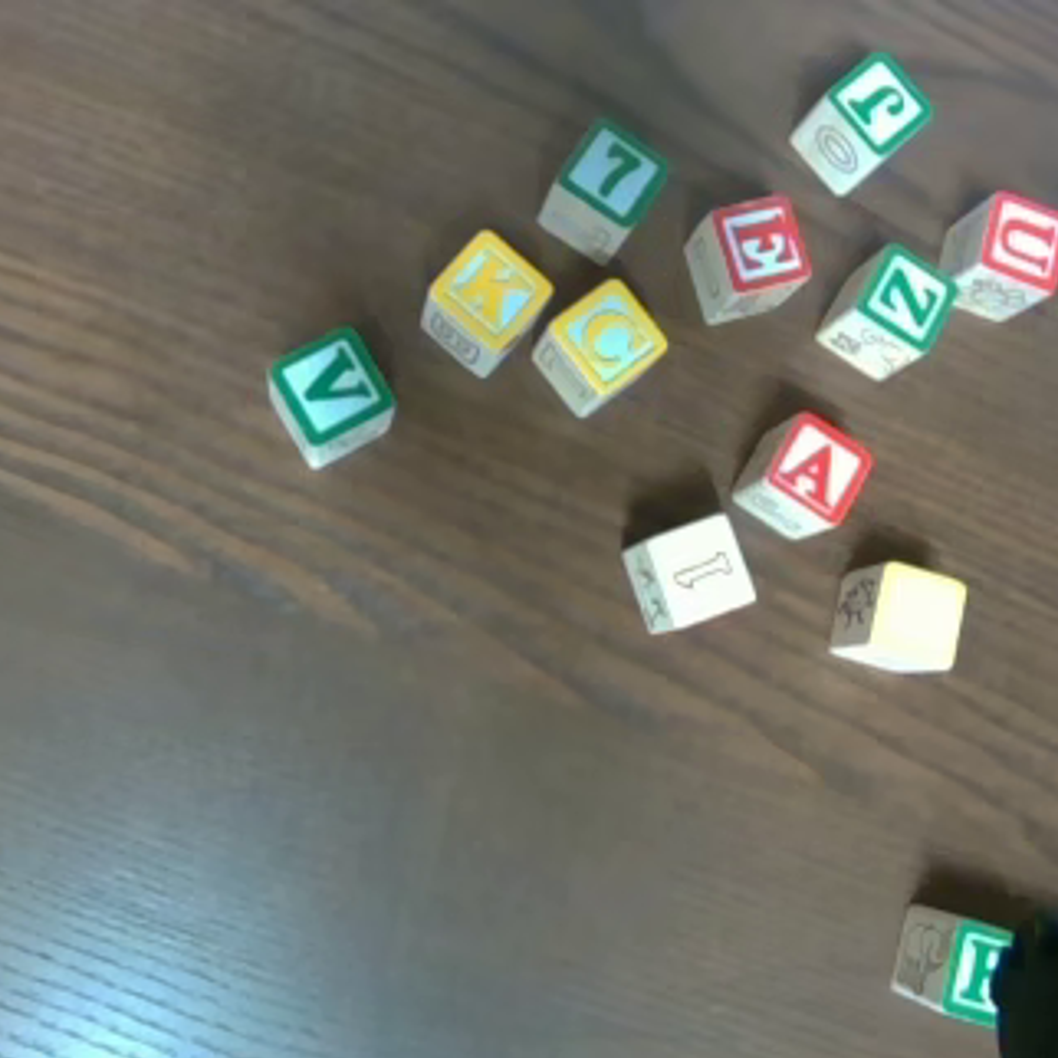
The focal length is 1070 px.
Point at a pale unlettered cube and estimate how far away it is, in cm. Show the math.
Location: (901, 616)
Edges: (835, 604), (961, 629)
Span in the image = √((961 - 835)² + (629 - 604)²) = 128 px
True span ≈ 4.1 cm
Distance = focal length · true span / span in the image = 1070 · 4.1 / 128 = 34.3 cm
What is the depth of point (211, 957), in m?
0.337
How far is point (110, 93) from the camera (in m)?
0.363
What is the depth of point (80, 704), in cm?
34.0
